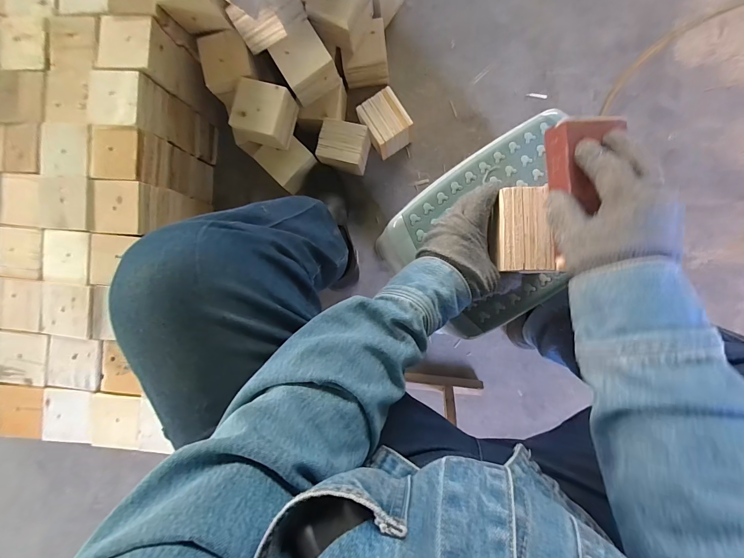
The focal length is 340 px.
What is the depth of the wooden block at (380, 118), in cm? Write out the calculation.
Edge pixels: (369, 98), (402, 148)
Physical size: about 13.2 cm
Apparent size = sqrt((402 - 369)^2 + (148 - 98)^2) = 60 px
Distance from the camera = focal length * physical size / apparent size = 340 * 13.2 / 60 = 74.8 cm
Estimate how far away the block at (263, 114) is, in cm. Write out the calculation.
Edge pixels: (231, 107), (295, 122)
Physical size: about 13.2 cm
Apparent size = sqrt((295 - 231)^2 + (122 - 107)^2) = 66 px
Distance from the camera = focal length * physical size / apparent size = 340 * 13.2 / 66 = 68.0 cm
